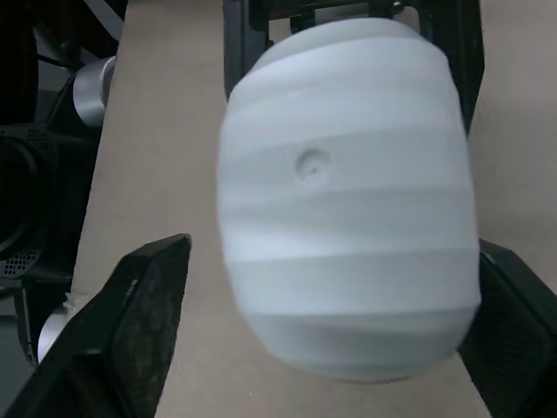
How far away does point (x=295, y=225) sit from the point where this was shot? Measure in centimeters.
Point (x=295, y=225) sits about 6.4 cm away.

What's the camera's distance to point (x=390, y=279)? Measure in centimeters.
It's about 6.0 cm away.

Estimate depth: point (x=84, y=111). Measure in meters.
Somewhere near 0.325 m.

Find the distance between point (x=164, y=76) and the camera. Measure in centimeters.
Maybe 18.9 cm.

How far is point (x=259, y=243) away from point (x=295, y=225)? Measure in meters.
That's roughly 0.008 m.

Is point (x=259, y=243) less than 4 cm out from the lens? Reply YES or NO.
NO.

